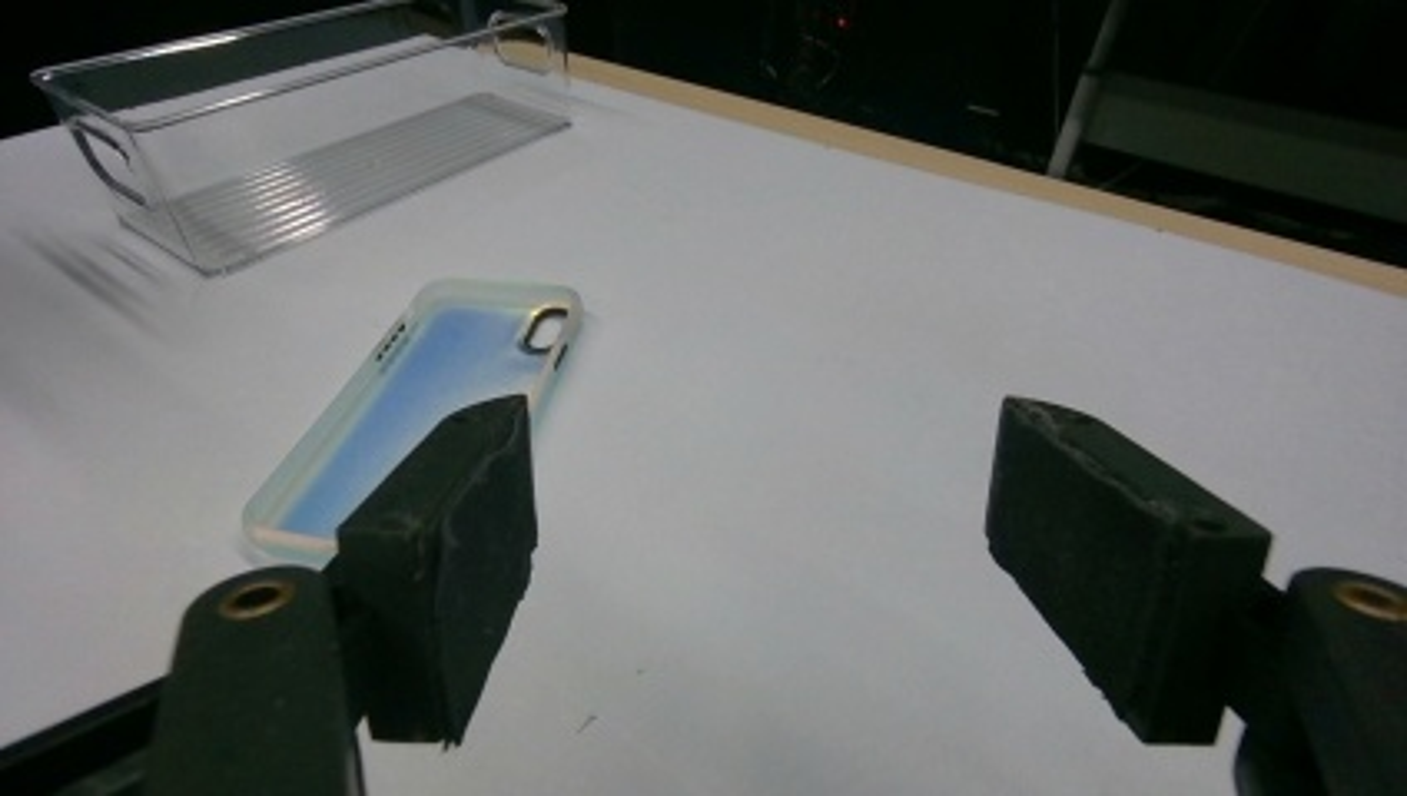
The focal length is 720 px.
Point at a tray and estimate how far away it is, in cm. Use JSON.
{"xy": [257, 131], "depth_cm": 32.9}
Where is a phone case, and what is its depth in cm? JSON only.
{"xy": [472, 349], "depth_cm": 30.1}
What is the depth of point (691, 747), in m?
0.182
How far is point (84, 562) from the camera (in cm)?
21.8
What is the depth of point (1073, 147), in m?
1.522
